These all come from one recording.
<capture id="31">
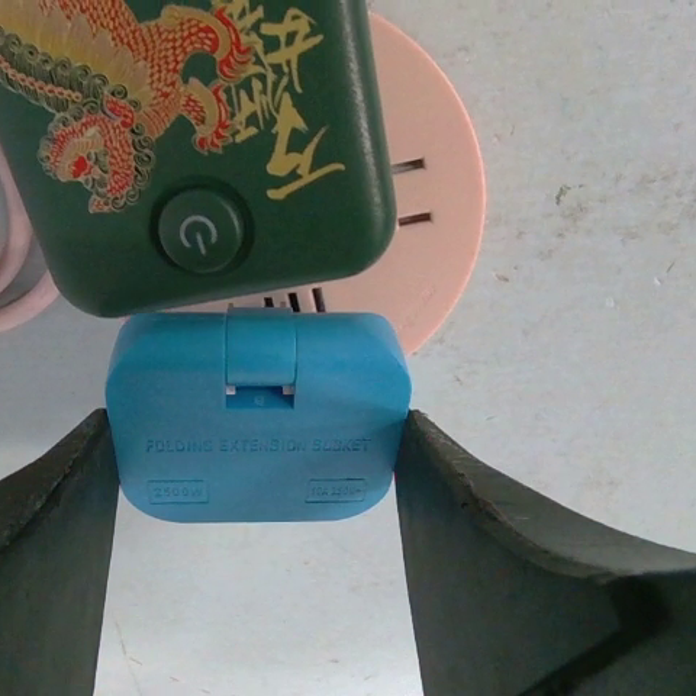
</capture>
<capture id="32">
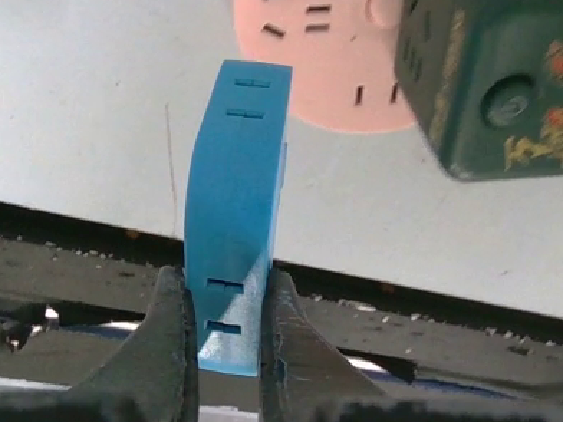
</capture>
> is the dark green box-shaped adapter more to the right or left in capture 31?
Left
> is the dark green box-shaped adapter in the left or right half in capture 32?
Right
